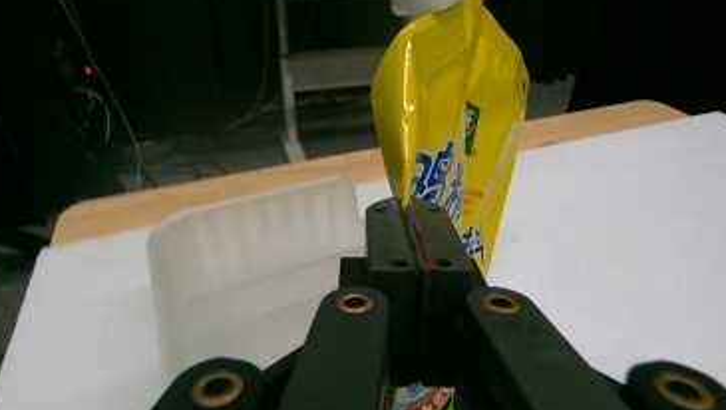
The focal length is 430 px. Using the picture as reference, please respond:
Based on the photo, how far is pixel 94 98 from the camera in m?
1.53

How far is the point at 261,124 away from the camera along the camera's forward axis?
1.88m

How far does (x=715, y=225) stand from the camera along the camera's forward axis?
381 mm

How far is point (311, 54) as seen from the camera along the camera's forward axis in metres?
1.53

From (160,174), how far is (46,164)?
1.300ft

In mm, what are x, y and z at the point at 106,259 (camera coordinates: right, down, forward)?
(-204, 44, 339)

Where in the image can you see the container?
[247, 261]

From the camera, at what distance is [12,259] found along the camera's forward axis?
1.17 m

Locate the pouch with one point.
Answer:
(450, 134)

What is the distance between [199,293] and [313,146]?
4.806 feet

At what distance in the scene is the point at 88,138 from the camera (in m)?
1.49

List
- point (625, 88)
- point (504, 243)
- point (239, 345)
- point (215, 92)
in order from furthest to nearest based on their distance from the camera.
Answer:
point (215, 92)
point (625, 88)
point (504, 243)
point (239, 345)

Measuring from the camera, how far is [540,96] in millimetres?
2163

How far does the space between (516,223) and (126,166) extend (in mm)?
1628

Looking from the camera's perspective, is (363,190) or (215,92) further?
(215,92)

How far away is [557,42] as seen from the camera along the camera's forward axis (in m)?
2.06

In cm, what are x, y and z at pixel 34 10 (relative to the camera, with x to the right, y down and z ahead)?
(-89.4, -52.8, 116.9)

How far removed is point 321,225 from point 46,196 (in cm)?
127.5

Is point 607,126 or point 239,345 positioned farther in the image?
point 607,126
